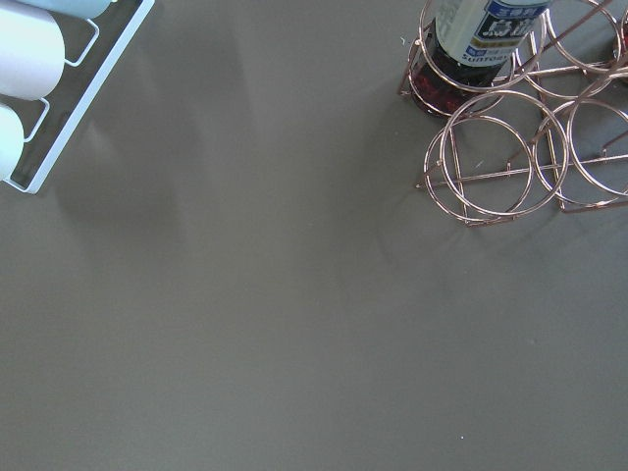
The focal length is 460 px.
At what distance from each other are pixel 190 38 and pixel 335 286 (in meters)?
0.277

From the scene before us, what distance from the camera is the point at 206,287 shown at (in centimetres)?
43.4

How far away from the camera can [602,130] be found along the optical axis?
1.382 feet

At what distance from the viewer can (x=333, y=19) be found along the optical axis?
1.435 ft

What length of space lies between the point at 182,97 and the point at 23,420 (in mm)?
348

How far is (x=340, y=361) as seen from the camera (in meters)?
0.425

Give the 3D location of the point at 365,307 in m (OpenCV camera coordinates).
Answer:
(0.048, 0.065, 0.426)

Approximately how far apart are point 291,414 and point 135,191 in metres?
0.259

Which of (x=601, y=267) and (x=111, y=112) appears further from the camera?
(x=111, y=112)

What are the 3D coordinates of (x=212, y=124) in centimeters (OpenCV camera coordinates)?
(-9.8, -11.0, 44.0)

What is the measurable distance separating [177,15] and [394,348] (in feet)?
1.258

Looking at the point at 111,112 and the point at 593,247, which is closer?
the point at 593,247

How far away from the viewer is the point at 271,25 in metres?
0.440

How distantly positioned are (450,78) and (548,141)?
145 mm

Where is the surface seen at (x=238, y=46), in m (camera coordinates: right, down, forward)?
(-0.073, -0.185, 0.441)

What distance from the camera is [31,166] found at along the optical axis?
44.7 cm

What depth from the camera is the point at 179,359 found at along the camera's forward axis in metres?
0.433

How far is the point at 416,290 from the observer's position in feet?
1.392

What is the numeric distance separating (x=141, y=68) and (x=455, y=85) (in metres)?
0.302

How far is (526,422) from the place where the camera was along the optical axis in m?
0.415

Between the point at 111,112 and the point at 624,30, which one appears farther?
the point at 111,112
